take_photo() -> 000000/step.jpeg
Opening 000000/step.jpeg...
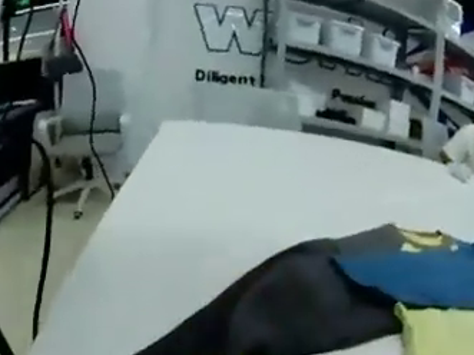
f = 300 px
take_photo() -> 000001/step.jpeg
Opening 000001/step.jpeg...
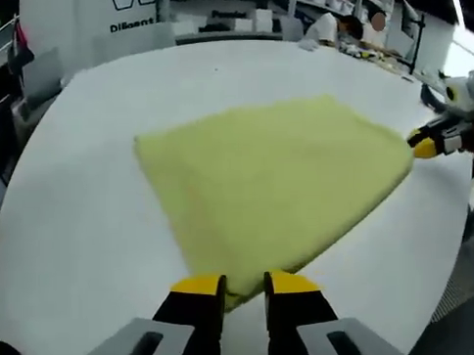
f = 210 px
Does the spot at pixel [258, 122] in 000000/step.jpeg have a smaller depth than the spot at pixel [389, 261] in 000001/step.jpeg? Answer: No.
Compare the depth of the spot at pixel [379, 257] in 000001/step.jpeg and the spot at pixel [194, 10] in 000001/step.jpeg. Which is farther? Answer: spot at pixel [194, 10] in 000001/step.jpeg
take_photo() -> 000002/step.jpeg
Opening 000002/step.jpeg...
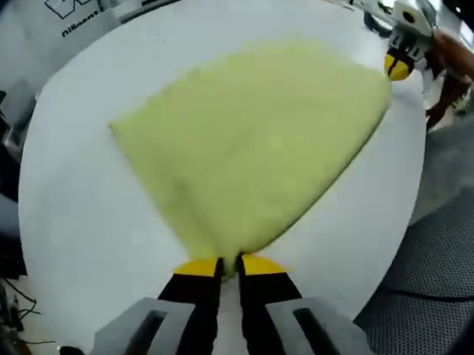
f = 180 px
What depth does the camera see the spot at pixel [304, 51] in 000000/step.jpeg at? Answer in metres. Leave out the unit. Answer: 2.57
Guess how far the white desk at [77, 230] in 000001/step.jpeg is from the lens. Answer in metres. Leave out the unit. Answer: 0.15
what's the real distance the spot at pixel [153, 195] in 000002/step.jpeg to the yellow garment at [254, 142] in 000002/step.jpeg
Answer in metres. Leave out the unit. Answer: 0.10
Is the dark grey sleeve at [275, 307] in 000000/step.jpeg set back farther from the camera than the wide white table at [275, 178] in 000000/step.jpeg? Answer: No.
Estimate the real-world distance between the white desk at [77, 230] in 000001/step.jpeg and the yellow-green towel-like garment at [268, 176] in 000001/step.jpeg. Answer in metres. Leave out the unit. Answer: 0.20
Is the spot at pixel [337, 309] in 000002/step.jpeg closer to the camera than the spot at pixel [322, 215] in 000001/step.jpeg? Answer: Yes.
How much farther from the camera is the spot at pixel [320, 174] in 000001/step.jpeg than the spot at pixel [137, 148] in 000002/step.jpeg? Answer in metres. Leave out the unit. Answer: 0.05
